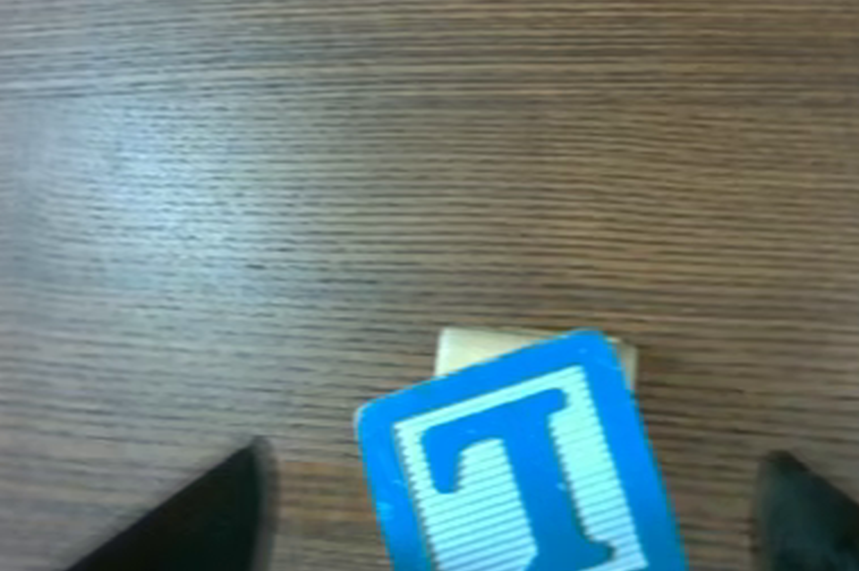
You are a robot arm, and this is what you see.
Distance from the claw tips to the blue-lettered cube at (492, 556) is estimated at 2.3 centimetres.
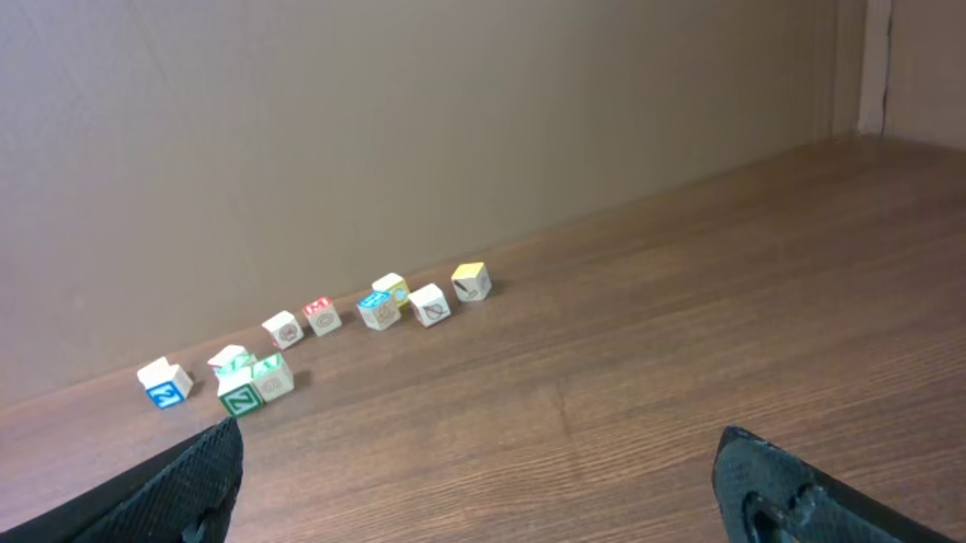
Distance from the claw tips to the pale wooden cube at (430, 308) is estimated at 41.3 centimetres.
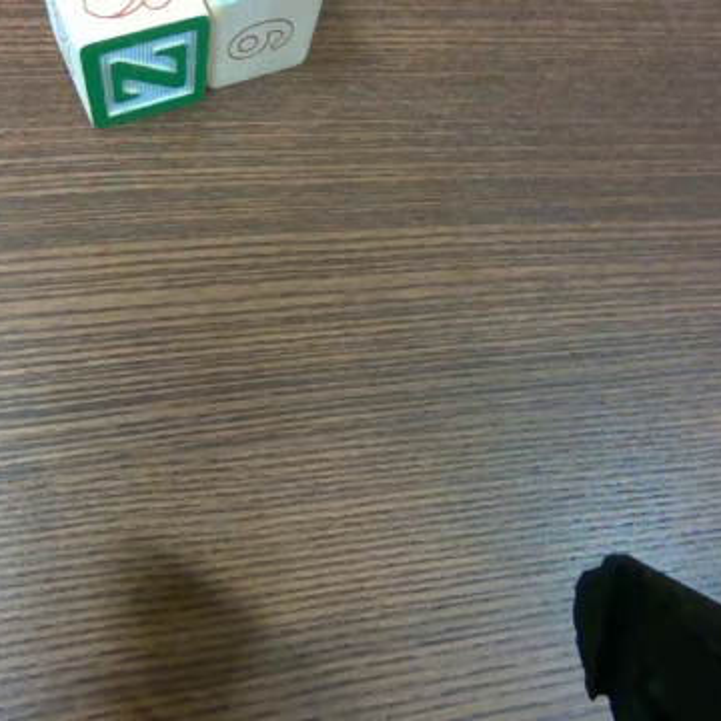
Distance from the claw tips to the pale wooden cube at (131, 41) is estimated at 11.6 centimetres.
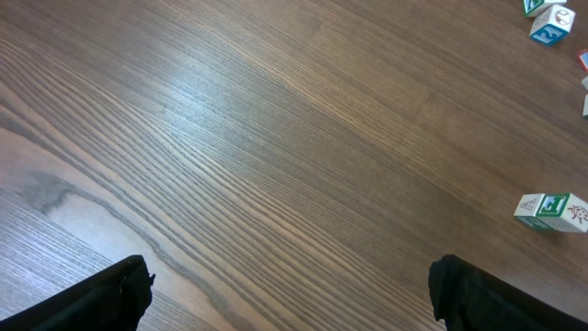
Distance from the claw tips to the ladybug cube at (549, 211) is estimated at 34.8 centimetres.
